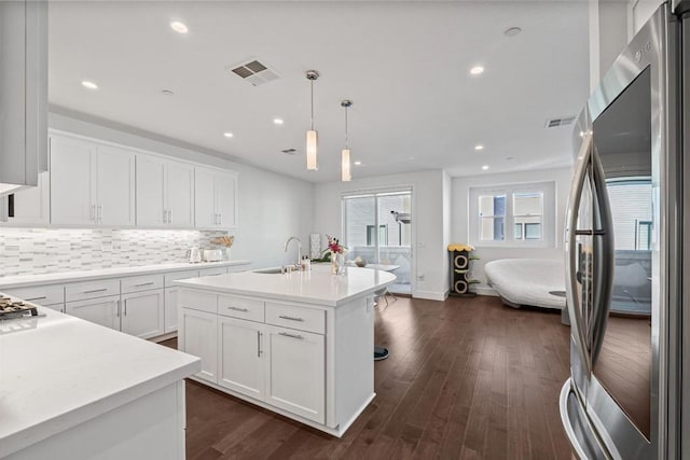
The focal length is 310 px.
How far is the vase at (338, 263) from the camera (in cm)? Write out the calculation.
Edge pixels: (337, 253), (339, 274)
True size ≈ 20.9 cm
Size in the image = √((339 - 337)² + (274 - 253)²) = 21 px
Depth = focal length · true size / size in the image = 310 · 20.9 / 21 = 308.5 cm
